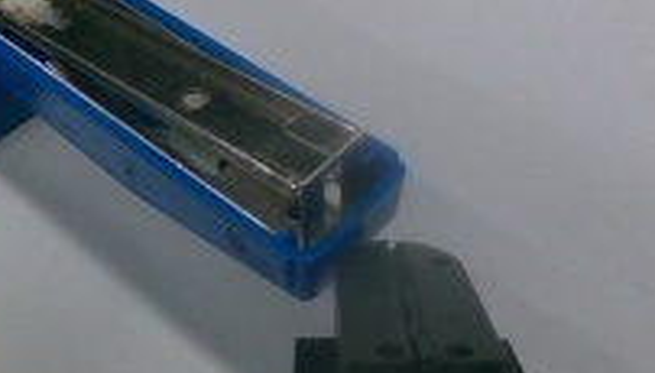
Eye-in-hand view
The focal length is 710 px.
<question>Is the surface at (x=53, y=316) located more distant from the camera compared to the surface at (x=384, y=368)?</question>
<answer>Yes.</answer>
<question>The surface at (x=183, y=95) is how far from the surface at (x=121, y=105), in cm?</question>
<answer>1.1</answer>
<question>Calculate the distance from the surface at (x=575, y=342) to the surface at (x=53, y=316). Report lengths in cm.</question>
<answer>9.2</answer>
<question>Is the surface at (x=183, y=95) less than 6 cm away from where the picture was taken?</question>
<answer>No.</answer>
